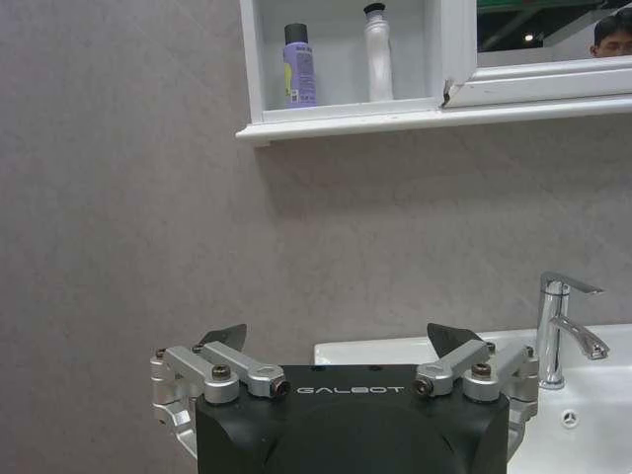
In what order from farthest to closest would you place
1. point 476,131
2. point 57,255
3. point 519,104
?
point 57,255, point 476,131, point 519,104

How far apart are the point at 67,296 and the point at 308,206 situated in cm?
49.0

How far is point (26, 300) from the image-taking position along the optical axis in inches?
29.02

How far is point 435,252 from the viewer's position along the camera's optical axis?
27.24 inches

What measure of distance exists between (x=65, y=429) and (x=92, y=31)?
2.491 ft

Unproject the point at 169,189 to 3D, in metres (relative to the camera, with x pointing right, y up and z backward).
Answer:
(-0.263, 0.094, -0.693)

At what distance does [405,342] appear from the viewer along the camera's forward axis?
70.8 centimetres

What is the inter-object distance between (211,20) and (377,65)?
0.964ft

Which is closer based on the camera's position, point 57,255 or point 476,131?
point 476,131

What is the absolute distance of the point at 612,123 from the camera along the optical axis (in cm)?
64.8

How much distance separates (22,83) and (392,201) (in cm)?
67.7

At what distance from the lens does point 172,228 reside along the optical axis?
705 millimetres

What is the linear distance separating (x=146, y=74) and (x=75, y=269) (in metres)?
0.38

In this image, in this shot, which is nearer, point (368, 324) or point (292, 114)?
point (292, 114)

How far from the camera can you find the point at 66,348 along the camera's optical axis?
751 mm

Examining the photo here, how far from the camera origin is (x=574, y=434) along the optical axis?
0.60 meters

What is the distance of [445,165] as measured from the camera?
667 mm

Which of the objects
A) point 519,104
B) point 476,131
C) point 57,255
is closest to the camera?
point 519,104

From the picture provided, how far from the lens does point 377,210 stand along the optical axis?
2.242 ft

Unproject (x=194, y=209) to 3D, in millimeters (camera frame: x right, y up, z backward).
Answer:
(-220, 57, -698)

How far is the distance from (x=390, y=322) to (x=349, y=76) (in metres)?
0.44

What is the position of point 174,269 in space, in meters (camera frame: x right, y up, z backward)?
(-0.263, -0.051, -0.718)

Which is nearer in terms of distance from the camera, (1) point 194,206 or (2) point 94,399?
(1) point 194,206
